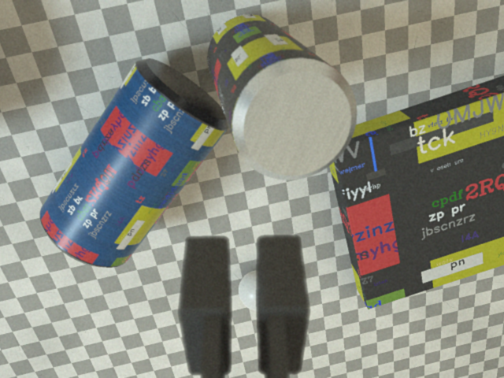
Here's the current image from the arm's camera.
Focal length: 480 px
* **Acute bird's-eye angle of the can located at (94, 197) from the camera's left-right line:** 52°
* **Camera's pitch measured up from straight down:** 29°
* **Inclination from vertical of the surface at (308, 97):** 90°
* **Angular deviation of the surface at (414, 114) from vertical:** 0°
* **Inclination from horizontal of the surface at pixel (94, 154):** 53°
